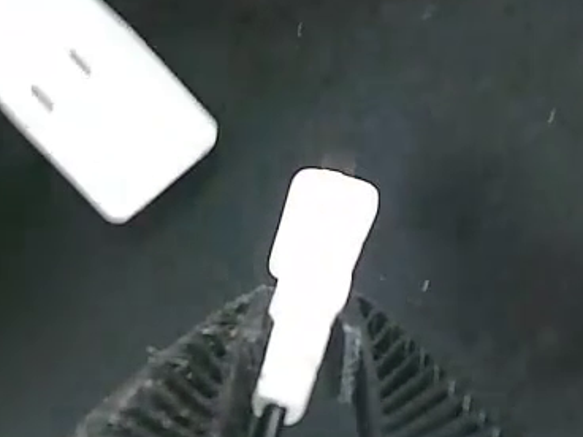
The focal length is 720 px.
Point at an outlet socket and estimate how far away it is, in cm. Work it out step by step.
Position in the image: (94, 116)
Opposite edges: (26, 136), (136, 33)
Apparent size = √((136 - 26)² + (136 - 33)²) = 151 px
Actual size ≈ 3.3 cm
Distance from the camera = focal length · actual size / apparent size = 720 · 3.3 / 151 = 15.7 cm
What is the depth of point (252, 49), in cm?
17.0
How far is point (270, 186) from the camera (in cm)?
17.9
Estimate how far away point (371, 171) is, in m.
0.179
